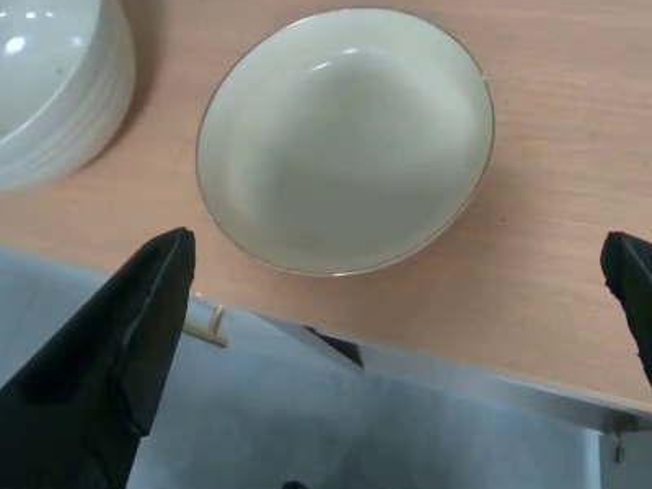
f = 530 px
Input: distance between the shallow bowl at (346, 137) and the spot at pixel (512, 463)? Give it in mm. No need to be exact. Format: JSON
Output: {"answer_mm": 819}
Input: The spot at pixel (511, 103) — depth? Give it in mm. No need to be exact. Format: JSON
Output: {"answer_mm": 240}
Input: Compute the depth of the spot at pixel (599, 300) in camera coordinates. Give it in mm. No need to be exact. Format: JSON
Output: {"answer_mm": 195}
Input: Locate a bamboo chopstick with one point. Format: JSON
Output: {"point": null}
